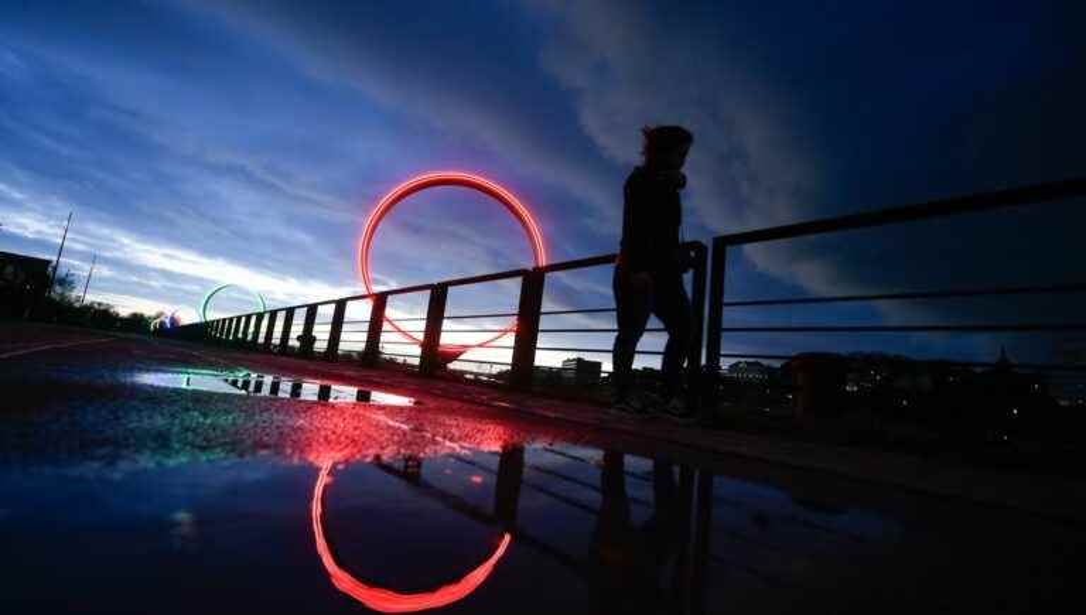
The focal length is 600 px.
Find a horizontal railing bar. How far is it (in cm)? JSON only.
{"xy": [918, 212], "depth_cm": 316.9}
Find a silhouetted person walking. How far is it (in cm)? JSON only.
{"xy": [652, 267], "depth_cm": 372.8}
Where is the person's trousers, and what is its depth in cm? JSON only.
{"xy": [635, 325], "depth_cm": 375.0}
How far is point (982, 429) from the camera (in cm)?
285.1
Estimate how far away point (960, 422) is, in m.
2.924
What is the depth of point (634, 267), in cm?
375.0
